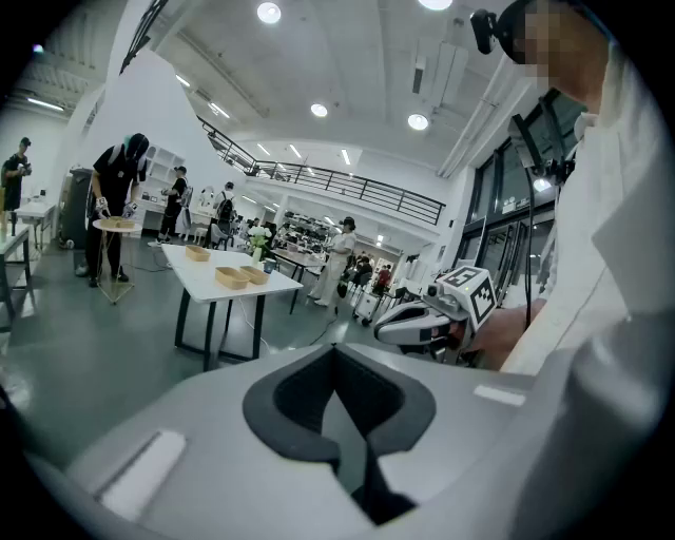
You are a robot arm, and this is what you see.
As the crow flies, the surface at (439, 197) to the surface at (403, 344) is 4463 mm.
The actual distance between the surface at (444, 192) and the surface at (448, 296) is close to 4445 mm.
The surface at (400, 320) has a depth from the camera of 256 mm.
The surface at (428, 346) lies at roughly 223 mm from the camera.
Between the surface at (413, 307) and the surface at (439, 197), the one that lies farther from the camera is the surface at (439, 197).
